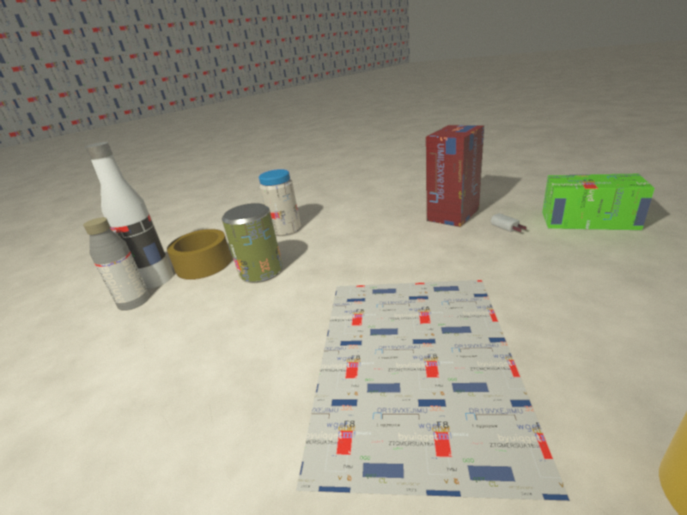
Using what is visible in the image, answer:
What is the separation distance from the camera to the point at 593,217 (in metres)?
0.609

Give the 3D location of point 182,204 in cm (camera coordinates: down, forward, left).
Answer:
(-13.9, 98.2, 42.3)

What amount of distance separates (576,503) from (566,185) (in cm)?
48.5

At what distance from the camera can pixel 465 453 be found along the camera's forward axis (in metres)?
0.318

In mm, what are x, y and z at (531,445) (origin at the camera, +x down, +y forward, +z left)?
(160, 317, -160)

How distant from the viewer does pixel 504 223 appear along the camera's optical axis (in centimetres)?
64.4

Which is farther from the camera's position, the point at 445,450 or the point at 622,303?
the point at 622,303

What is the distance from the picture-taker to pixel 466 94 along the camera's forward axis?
202.8cm

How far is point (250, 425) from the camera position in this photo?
0.368 m

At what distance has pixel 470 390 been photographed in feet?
1.225

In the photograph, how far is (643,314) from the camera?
17.17 inches

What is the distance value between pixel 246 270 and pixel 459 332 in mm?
329

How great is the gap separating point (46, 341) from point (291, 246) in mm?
389

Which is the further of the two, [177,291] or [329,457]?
[177,291]

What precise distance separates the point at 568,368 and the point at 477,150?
41.0 centimetres

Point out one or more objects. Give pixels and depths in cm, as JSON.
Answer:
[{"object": "can", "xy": [252, 242], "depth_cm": 56.1}, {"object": "charger", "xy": [507, 222], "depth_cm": 64.1}, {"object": "bottle", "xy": [116, 265], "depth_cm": 53.9}]

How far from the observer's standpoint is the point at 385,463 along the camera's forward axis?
0.319m
